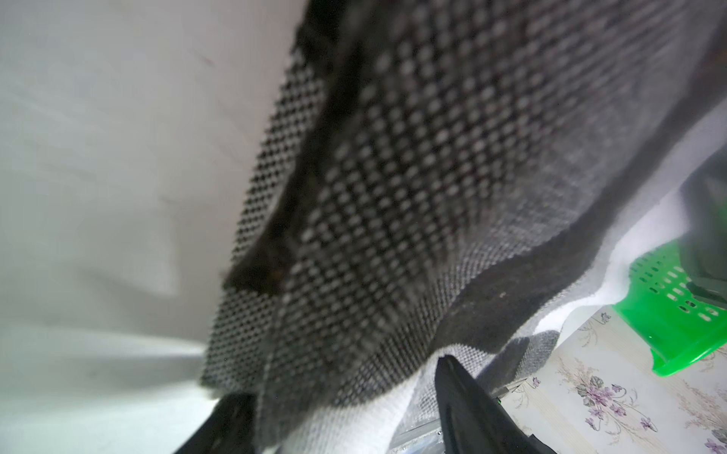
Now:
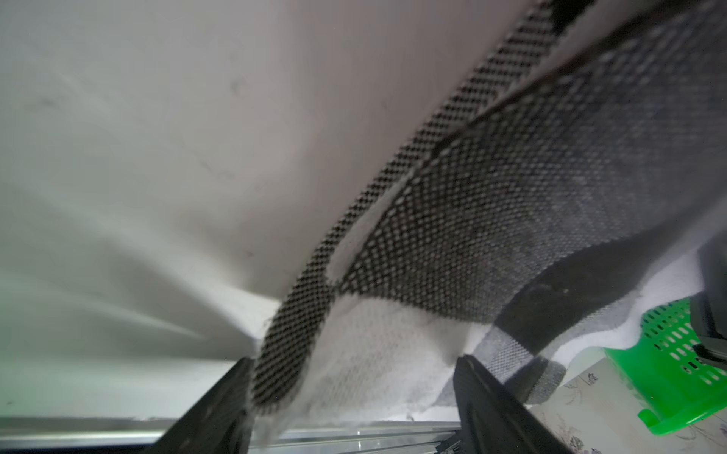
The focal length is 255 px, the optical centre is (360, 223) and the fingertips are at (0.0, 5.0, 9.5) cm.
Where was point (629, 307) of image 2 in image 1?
[603, 273]
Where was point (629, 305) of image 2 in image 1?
[602, 272]
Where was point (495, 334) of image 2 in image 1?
[439, 353]
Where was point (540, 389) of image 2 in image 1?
[530, 361]
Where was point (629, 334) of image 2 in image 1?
[613, 292]
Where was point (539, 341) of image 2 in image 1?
[499, 337]
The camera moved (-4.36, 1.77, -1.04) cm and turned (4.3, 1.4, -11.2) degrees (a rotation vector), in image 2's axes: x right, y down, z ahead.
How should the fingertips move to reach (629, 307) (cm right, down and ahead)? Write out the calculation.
Same point in image 1: (603, 273)
Lens distortion: small
With the camera's turn undone = (603, 273) rotated by (-4.3, -1.4, 11.2) degrees = (581, 338)
Disparity in x = 581 - 629 = -48 px
Pixels from centre = 581 - 360 = 221 px
Depth = (focal length * move right - pixels from centre * move ahead) / disparity = (255 * (-4.36) - 221 * (-1.04)) / (-48) = (-1111.8 - (-229.84)) / (-48) = -881.96 / (-48) = 18.4 cm
Right of the camera ~ 19.6 cm
Down from the camera ~ 5.7 cm
From the fingertips = (right, down, depth) - fingertips = (19.6, 5.7, 18.4) - (0.0, 5.0, 9.5) = (19.6, 0.7, 8.9) cm
Between the fingers? no
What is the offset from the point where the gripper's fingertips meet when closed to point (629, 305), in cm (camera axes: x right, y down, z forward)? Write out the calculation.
Same point in image 1: (602, 272)
Lens distortion: small
With the camera's turn undone = (602, 272) rotated by (-4.3, -1.4, 11.2) degrees = (580, 337)
Disparity in x = 580 - 629 = -49 px
Pixels from centre = 580 - 360 = 220 px
Depth = (focal length * move right - pixels from centre * move ahead) / disparity = (255 * (-4.36) - 220 * (-1.04)) / (-49) = (-1111.8 - (-228.8)) / (-49) = -883 / (-49) = 18.0 cm
Right of the camera ~ 19.1 cm
Down from the camera ~ 5.5 cm
From the fingertips = (right, down, depth) - fingertips = (19.1, 5.5, 18.0) - (0.0, 5.0, 9.5) = (19.1, 0.5, 8.5) cm
Between the fingers? no
